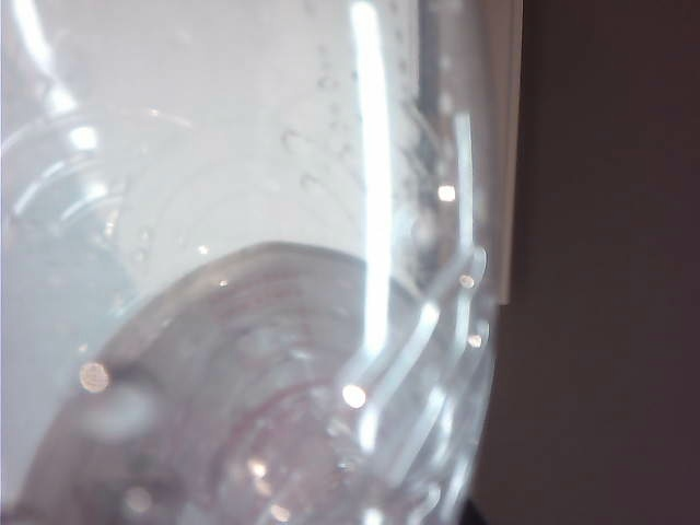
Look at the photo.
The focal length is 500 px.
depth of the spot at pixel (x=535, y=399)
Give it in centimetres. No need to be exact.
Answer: 53 centimetres.
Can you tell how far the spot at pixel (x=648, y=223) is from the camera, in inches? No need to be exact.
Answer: 17 inches.
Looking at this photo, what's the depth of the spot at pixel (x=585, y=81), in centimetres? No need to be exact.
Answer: 46 centimetres.
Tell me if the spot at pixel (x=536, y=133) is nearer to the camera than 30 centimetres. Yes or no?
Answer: No.
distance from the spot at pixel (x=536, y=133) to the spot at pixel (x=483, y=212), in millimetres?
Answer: 93 millimetres.
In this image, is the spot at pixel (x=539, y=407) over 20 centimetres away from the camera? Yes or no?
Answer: Yes.
